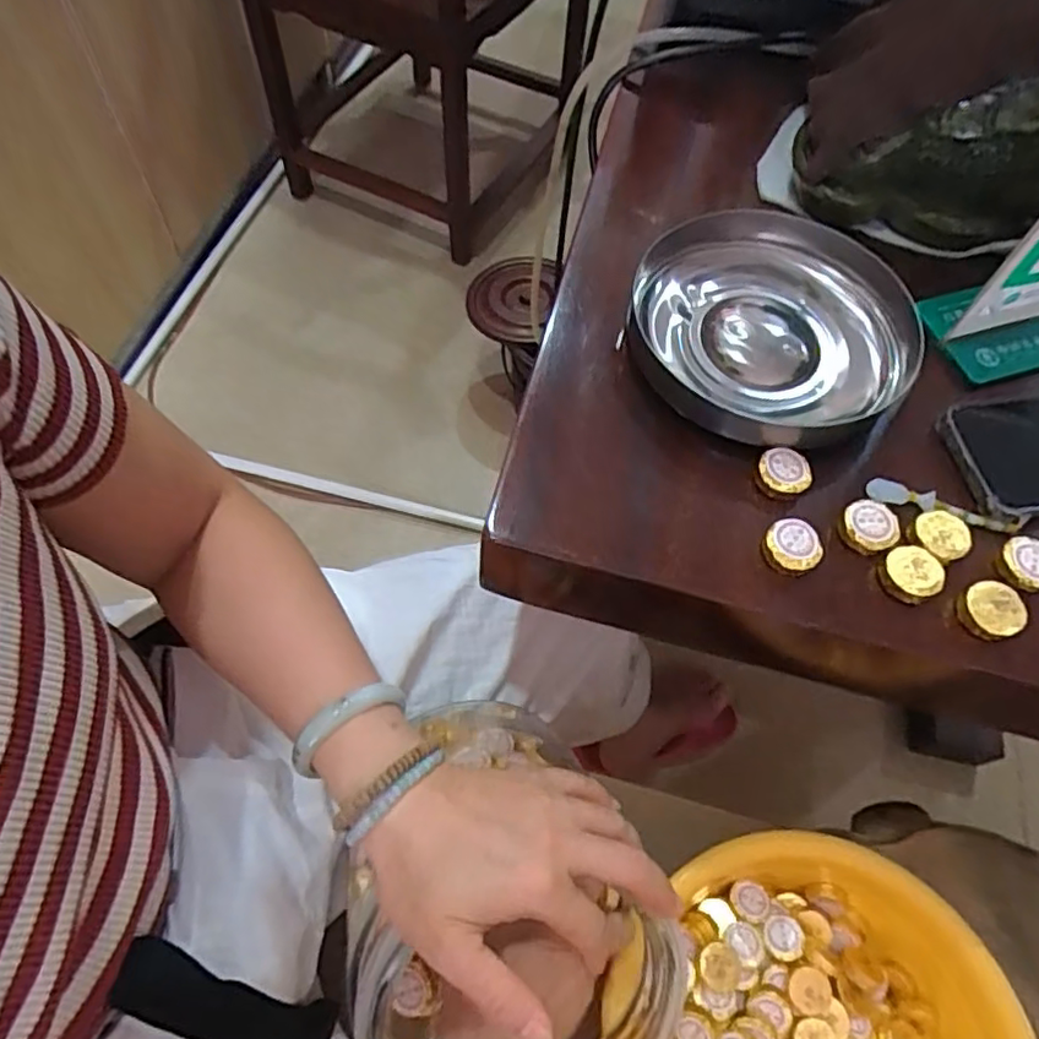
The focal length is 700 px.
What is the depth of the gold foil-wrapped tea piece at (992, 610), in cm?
38.3
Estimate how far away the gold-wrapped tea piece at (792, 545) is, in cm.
39.3
